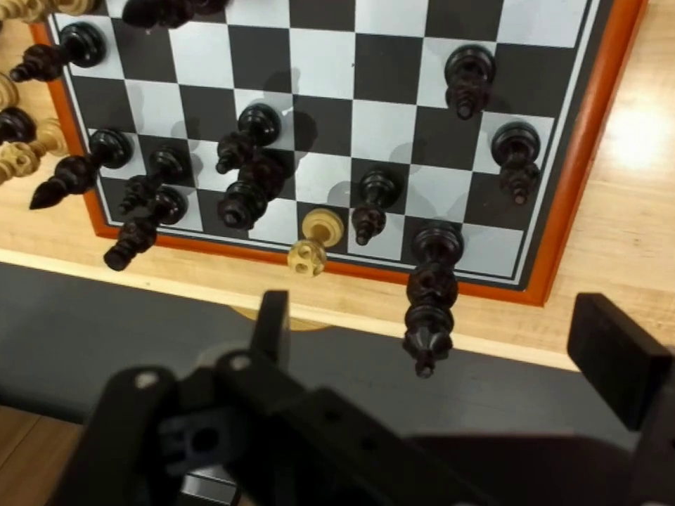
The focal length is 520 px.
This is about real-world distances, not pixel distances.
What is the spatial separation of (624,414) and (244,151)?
23.4cm

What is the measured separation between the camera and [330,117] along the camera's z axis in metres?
0.329

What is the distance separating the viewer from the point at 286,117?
336 millimetres

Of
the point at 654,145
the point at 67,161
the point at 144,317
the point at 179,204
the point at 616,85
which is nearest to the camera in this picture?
the point at 616,85

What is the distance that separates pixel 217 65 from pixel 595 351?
0.908 feet

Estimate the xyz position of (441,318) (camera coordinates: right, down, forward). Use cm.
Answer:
(5.8, 3.6, 28.6)

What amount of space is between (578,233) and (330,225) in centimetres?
17.2

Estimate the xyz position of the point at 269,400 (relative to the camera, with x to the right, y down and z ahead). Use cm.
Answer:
(-1.3, 2.8, 9.8)

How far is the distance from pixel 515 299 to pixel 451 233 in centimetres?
7.9

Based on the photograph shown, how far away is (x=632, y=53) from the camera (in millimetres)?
288

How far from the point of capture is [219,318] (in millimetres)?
2013

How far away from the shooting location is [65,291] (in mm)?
2178

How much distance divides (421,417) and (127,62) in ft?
6.546

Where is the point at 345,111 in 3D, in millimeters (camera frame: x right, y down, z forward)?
(5, -89, 324)

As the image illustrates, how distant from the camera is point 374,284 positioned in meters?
0.422

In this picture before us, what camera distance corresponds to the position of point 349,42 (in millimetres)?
301

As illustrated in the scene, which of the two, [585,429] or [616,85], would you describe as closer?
[616,85]

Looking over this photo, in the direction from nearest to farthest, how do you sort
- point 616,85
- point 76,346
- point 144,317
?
point 616,85
point 144,317
point 76,346

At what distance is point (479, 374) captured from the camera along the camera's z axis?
6.153ft

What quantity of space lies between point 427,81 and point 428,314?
0.136m

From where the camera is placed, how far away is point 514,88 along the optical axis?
0.295 m

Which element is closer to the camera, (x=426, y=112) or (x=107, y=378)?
(x=426, y=112)
